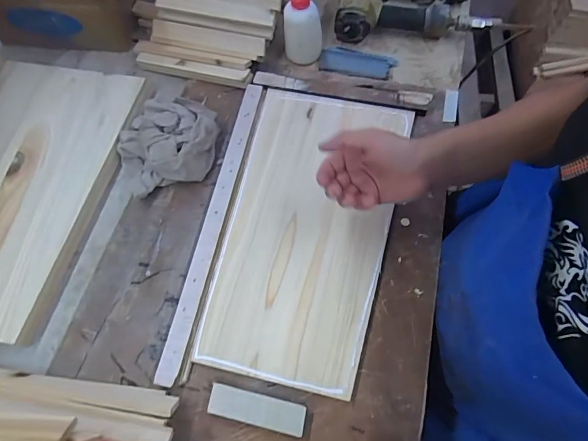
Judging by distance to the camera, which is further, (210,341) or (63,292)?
(63,292)

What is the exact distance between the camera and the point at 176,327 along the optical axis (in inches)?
18.81

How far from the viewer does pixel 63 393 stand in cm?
43.9

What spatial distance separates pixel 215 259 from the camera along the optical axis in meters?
0.519

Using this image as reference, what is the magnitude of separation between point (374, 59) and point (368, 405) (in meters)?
0.538

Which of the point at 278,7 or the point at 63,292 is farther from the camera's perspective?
the point at 278,7

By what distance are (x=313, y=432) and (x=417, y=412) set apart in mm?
122

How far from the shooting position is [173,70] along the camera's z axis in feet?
2.167

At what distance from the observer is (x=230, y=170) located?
1.854ft

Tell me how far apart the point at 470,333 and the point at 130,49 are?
0.721 metres

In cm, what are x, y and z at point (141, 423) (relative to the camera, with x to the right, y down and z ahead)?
(-15.8, 21.1, 40.6)

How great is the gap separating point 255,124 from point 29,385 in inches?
17.28

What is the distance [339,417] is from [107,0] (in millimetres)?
693

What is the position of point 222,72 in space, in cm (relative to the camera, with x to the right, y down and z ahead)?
(-11.8, -24.5, 63.8)

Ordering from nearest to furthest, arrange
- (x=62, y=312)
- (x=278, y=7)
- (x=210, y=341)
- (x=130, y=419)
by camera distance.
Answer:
1. (x=130, y=419)
2. (x=210, y=341)
3. (x=62, y=312)
4. (x=278, y=7)

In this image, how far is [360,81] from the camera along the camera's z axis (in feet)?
2.072

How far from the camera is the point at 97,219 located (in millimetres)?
587

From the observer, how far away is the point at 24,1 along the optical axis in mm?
606

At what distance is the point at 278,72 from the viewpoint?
64.6 centimetres

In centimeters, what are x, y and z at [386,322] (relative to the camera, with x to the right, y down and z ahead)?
(11.7, 12.8, 47.3)

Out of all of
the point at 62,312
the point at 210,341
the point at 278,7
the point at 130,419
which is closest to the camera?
the point at 130,419

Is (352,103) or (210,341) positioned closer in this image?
(210,341)

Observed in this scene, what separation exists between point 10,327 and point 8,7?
493 millimetres
